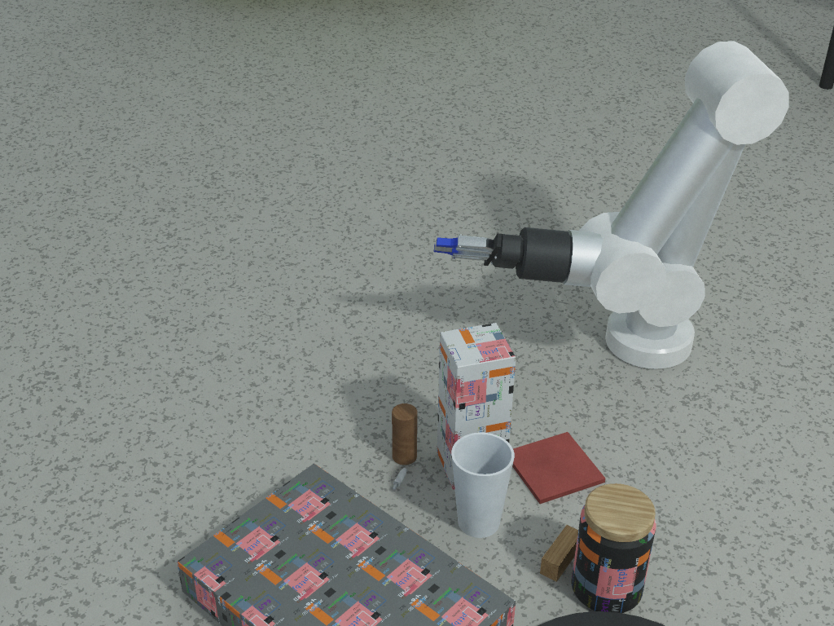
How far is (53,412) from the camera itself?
1.436 metres

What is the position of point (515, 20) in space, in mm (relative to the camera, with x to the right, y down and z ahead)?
(237, -701, 2585)

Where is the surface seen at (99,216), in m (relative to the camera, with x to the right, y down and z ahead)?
(-0.543, -0.165, 1.843)

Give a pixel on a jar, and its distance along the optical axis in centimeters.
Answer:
(613,548), 111.0 centimeters

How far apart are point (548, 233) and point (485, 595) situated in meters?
0.486

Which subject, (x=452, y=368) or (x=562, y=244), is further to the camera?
(x=562, y=244)

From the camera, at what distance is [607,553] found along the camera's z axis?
1.117 metres

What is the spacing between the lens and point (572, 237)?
54.78 inches

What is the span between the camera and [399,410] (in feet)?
4.358

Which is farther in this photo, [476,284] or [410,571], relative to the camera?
[476,284]

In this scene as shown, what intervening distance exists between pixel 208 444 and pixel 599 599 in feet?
1.758

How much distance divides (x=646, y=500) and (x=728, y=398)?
38.9 centimetres

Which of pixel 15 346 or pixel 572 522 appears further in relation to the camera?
pixel 15 346

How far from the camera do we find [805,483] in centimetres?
134.0

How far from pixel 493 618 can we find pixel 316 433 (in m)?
0.398

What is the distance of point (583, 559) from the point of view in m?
1.149

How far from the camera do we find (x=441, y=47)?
2.449 meters

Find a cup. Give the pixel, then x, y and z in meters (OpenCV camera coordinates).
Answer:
(478, 488), at (0.069, 0.196, 1.205)

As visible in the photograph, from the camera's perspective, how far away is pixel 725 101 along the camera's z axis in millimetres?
1291
